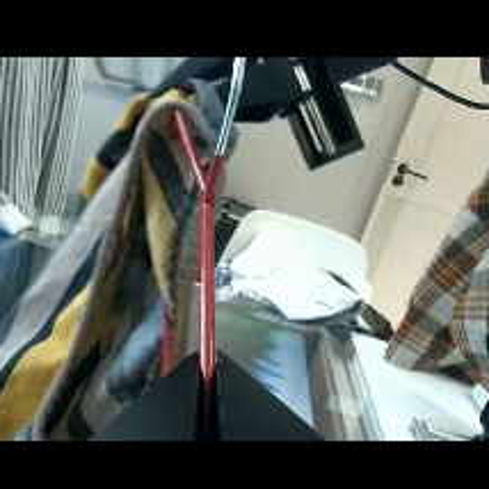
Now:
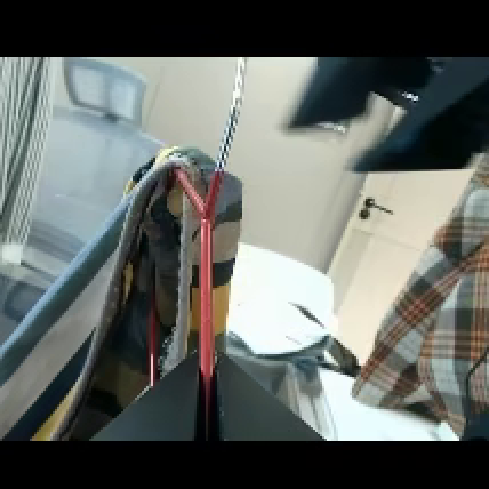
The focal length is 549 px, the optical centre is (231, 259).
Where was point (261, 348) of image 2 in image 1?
[294, 313]
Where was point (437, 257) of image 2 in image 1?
[471, 219]
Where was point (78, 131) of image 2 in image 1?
[109, 105]
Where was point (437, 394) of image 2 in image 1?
[471, 356]
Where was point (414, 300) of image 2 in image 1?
[447, 263]
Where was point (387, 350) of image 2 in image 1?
[420, 314]
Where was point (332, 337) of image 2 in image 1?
[364, 302]
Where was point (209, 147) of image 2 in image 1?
hidden
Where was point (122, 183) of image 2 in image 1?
hidden
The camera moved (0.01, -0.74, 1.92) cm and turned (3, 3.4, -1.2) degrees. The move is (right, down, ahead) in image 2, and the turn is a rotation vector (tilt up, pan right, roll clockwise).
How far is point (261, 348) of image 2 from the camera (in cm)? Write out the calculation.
Same point in image 1: (294, 313)
Lens distortion: small
Without the rotation = (294, 313) rotated by (-3, -3.4, 1.2) degrees = (260, 343)
Parallax in y = 343 − 348 = -5 px, too small to triangulate
Depth by eye ≈ 113.5 cm
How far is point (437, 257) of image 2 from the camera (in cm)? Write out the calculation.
Same point in image 1: (471, 219)
Lens distortion: small
Without the rotation = (471, 219) rotated by (-3, -3.4, 1.2) degrees = (433, 253)
Parallax in x = 433 − 437 = -4 px, too small to triangulate
Depth by eye ≈ 108.2 cm
